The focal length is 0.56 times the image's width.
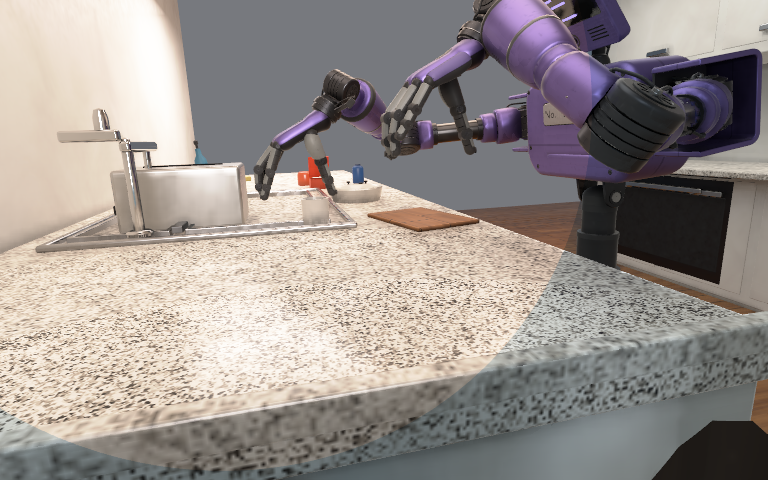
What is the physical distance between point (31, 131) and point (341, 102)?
3.105ft

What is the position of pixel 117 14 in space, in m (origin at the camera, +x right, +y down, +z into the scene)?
(-1.348, -1.141, 2.209)

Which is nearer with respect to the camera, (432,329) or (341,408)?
(341,408)

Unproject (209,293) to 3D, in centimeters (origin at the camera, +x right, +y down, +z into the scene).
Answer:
(-30.3, 9.3, 76.0)

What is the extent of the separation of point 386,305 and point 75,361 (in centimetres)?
40.8

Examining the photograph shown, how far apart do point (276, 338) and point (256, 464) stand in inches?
8.04

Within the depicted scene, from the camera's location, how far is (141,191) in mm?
1285

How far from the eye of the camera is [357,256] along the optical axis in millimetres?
972

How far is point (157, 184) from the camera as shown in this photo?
1292 millimetres

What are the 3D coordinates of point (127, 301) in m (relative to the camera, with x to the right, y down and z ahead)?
(-0.431, 0.103, 0.733)

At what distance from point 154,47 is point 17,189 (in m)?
2.080

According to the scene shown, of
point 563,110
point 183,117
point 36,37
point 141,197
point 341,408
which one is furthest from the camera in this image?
point 183,117

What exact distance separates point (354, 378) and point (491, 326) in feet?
0.809

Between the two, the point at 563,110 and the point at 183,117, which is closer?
the point at 563,110

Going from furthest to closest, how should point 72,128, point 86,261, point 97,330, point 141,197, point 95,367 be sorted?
point 72,128, point 141,197, point 86,261, point 97,330, point 95,367

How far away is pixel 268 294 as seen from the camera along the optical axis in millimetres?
745

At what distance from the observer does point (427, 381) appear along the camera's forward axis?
41.0cm

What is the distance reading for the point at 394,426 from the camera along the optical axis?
411 millimetres

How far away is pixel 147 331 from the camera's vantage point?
61.0 centimetres

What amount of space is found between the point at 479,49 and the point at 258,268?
665 mm

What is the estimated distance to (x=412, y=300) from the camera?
69.5 cm

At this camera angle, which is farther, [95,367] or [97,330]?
[97,330]

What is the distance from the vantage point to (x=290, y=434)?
38.6 cm
